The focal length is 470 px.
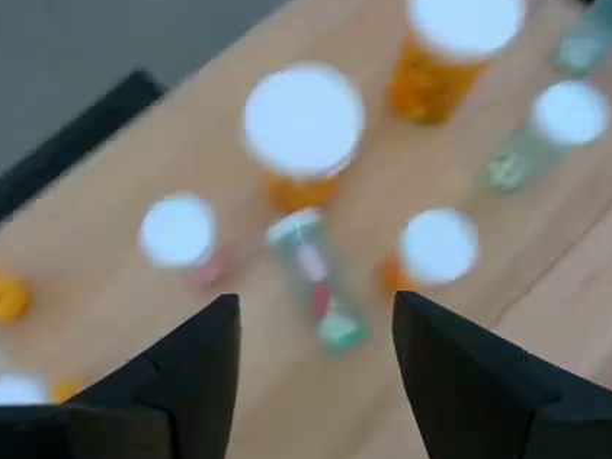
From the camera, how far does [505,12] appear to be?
19.2 centimetres

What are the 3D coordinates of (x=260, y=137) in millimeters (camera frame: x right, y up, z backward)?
(-17, 34, -171)

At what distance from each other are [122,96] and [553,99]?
2.289 ft

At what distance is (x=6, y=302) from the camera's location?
8.04 inches

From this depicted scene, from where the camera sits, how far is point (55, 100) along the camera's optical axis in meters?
1.304

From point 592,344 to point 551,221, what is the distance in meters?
0.187

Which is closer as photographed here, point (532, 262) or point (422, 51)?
point (422, 51)

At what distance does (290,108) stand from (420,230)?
6.5 cm

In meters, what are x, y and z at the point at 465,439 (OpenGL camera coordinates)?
(0.025, -0.033, -0.076)

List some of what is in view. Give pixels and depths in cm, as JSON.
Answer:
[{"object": "large white-capped orange bottle", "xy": [304, 127], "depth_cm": 17.3}]

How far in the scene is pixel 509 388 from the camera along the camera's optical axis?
6.5 centimetres

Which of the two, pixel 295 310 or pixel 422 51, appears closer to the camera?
pixel 422 51

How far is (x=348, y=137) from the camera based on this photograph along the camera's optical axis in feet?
0.568

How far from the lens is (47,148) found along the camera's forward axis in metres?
0.710

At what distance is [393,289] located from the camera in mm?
225

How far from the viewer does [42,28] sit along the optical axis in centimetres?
137.0

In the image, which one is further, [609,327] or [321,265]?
[609,327]

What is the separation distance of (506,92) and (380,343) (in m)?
0.151
